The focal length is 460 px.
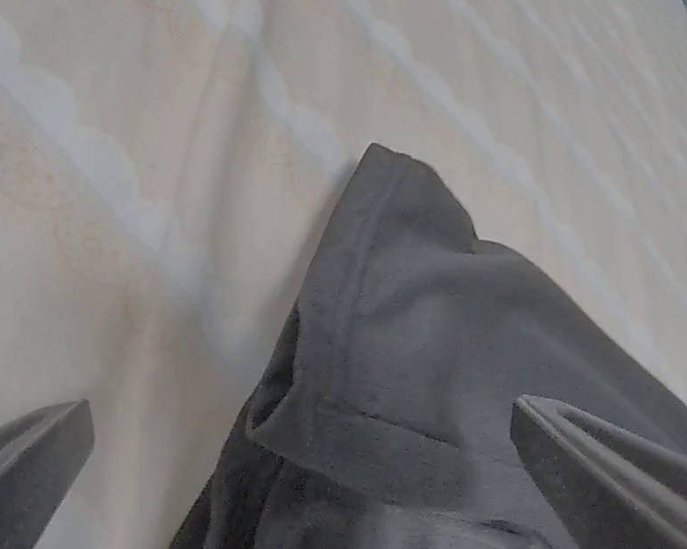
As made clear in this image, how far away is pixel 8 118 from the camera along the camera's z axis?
105 mm

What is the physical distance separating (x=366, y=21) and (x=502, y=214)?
0.369 feet

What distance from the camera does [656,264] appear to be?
11.89 inches

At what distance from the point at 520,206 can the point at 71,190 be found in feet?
0.652

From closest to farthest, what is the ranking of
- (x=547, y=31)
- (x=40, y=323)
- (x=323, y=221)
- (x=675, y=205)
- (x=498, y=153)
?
1. (x=40, y=323)
2. (x=323, y=221)
3. (x=498, y=153)
4. (x=547, y=31)
5. (x=675, y=205)

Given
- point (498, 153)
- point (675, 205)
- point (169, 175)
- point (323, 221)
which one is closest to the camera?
point (169, 175)

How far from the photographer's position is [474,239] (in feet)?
0.601

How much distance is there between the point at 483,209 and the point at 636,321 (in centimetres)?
14.6

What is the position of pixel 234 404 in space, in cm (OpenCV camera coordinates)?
(-3.0, 3.7, 12.7)

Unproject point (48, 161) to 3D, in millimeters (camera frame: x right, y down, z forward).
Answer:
(-83, -30, 111)

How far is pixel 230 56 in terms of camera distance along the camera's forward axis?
0.145 m

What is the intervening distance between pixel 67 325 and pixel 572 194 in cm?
26.0

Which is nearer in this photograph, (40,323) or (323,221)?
(40,323)

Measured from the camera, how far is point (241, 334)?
0.133m

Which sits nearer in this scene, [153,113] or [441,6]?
[153,113]

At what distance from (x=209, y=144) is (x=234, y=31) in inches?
1.92

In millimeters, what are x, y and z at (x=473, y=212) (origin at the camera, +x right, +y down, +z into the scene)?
(59, -27, 202)

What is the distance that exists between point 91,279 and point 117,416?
0.121 feet

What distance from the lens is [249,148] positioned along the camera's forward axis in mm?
148

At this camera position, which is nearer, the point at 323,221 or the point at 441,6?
the point at 323,221

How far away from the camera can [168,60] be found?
13.7 centimetres

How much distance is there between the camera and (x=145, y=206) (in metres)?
0.125

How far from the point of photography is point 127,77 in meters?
0.128
